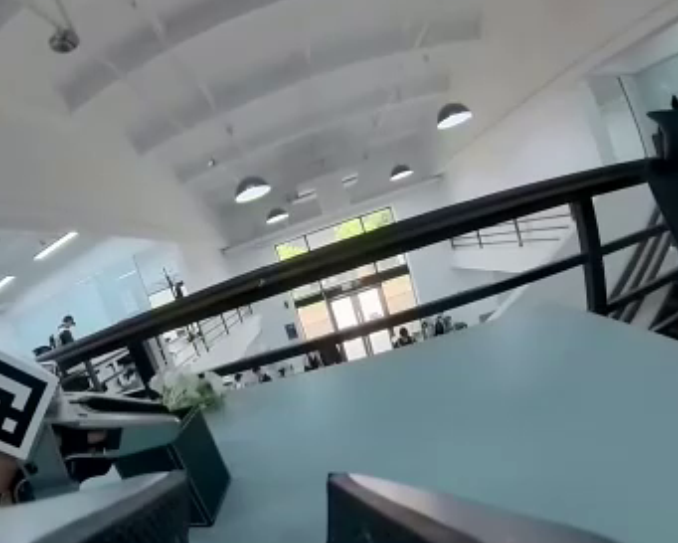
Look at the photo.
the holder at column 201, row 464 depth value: 28 centimeters.
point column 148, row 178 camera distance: 421 centimeters.
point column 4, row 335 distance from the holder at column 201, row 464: 760 centimeters.
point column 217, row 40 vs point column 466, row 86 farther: Point column 466, row 86.
